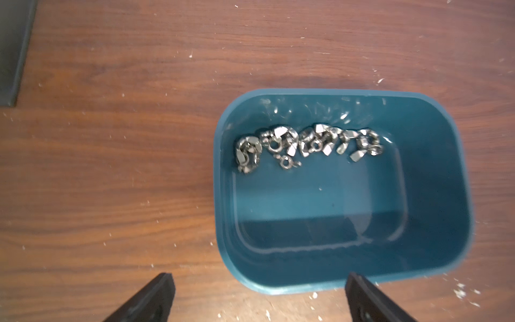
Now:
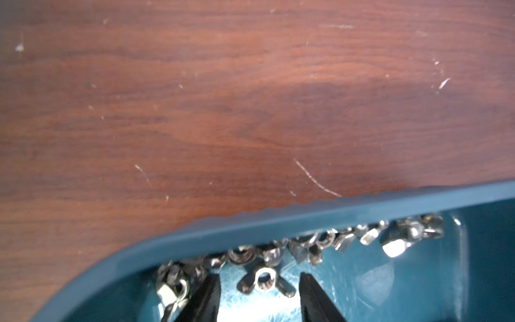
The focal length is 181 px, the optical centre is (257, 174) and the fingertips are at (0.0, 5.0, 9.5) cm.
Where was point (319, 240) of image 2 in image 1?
[314, 147]
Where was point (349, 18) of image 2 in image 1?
[328, 49]
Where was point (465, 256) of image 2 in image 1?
[400, 167]
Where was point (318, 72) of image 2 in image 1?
[313, 71]
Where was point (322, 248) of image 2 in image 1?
[315, 150]
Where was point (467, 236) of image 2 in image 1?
[399, 153]
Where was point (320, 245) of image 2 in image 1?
[314, 149]
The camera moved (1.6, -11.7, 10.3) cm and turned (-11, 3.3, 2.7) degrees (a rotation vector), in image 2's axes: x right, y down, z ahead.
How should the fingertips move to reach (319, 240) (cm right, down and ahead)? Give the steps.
Same point in image 1: (314, 147)
Lens distortion: small
Without the rotation = (314, 147) rotated by (11, -3.3, -2.7) degrees = (303, 108)
Shift in y = 108 − 240 = -132 px
Pixels from centre = 108 − 174 = -66 px
Depth = (focal length × move down − pixels from centre × move ahead) / shift = (181 × (-11.7) − (-66) × 10.3) / (-132) = (-2117.7 − (-679.8)) / (-132) = -1437.9 / (-132) = 10.9 cm
Right of the camera ≈ 3.7 cm
Down from the camera ≈ 3.7 cm
Offset = (right, down, depth) − fingertips = (3.7, 3.7, 10.9) − (0.0, 5.0, 9.5) = (3.7, -1.3, 1.4) cm
Between the fingers? no
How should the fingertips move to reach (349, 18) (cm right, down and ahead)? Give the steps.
Same point in image 1: (328, 49)
Lens distortion: small
Without the rotation = (328, 49) rotated by (11, -3.3, -2.7) degrees = (320, -11)
Shift in x = 320 − 349 = -29 px
Pixels from centre = 320 − 257 = 63 px
Depth = (focal length × move right − pixels from centre × move ahead) / shift = (181 × 1.6 − 63 × 10.3) / (-29) = (289.6 − 648.9) / (-29) = -359.3 / (-29) = 12.4 cm
Right of the camera ≈ 6.3 cm
Down from the camera ≈ -10.1 cm
Offset = (right, down, depth) − fingertips = (6.3, -10.1, 12.4) − (0.0, 5.0, 9.5) = (6.3, -15.1, 2.9) cm
Between the fingers? no
